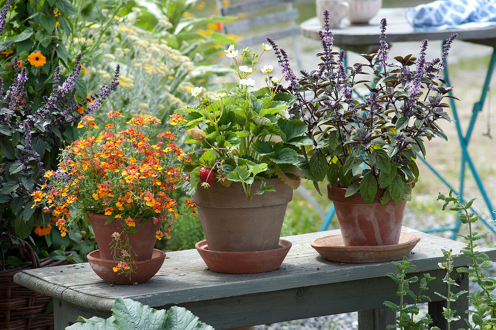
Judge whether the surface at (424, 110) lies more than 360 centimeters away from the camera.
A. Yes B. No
B
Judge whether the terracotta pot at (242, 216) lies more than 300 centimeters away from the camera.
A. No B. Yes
A
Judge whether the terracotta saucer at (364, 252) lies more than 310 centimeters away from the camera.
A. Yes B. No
B
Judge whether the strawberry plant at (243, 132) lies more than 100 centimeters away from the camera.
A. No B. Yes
B
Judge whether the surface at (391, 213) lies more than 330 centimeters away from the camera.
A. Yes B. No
B
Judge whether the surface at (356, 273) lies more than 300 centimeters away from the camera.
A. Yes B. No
B
